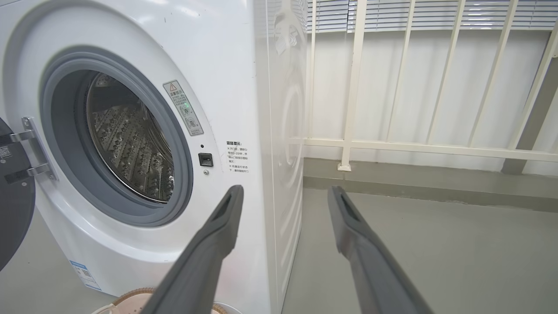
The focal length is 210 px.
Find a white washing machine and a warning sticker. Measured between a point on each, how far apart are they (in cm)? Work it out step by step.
White washing machine: at (151, 85), depth ≈ 32.6 cm
Warning sticker: at (173, 88), depth ≈ 31.8 cm
Gap in the image plane ≈ 3.8 cm
Depth gap = 32.6 − 31.8 = 0.8 cm
Total distance = √(gap in the image plane² + depth gap²) = √(3.8² + 0.8²) = 3.9 cm
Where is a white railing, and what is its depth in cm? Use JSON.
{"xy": [347, 143], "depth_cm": 124.8}
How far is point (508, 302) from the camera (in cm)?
59.1
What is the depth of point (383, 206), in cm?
108.3
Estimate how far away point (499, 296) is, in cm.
61.1
